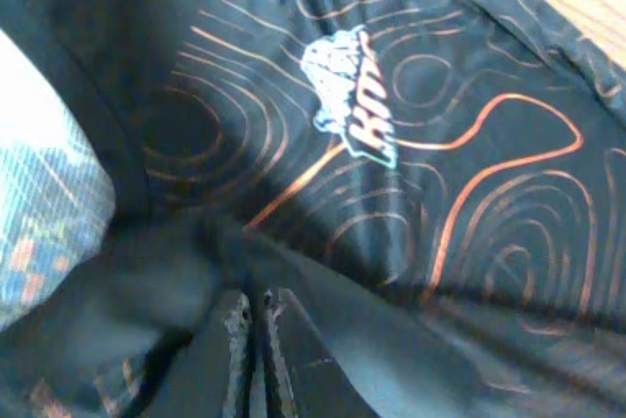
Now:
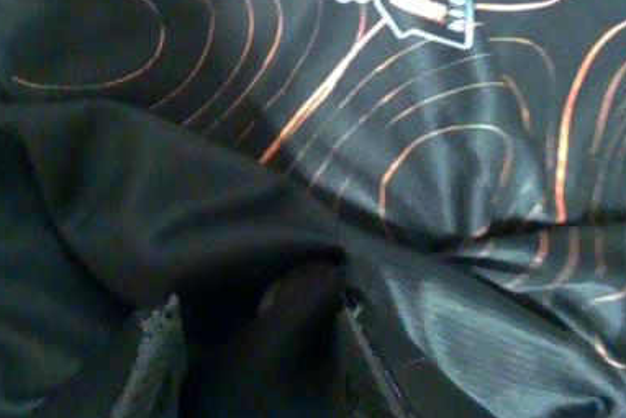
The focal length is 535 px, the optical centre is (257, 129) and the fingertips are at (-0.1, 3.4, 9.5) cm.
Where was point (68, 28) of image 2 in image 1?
[172, 125]
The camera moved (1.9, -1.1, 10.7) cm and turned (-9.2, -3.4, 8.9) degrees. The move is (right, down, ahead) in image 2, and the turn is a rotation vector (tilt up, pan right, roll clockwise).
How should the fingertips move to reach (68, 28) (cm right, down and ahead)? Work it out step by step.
Match in image 1: (172, 125)
Lens distortion: small
Without the rotation = (172, 125) rotated by (9.2, 3.4, -8.9) degrees = (197, 50)
Parallax in x = 197 − 68 = 129 px
Pixels from centre = 197 − 257 = -60 px
Depth = (focal length × move right − pixels from centre × move ahead) / parallax = (535 × 1.9 − (-60) × 10.7) / 129 = (1016.5 − (-642)) / 129 = 1658.5 / 129 = 12.9 cm
Right of the camera = (x − centre x) × depth / focal length = (68 − 257) × 12.9 / 535 = -4.6 cm
Down from the camera = (y − centre y) × depth / focal length = (28 − 129) × 12.9 / 535 = -2.4 cm
From the fingertips = (right, down, depth) − fingertips = (-4.6, -2.4, 12.9) − (-0.1, 3.4, 9.5) = (-4.5, -5.8, 3.4) cm
Is that point where the fingertips would close? no
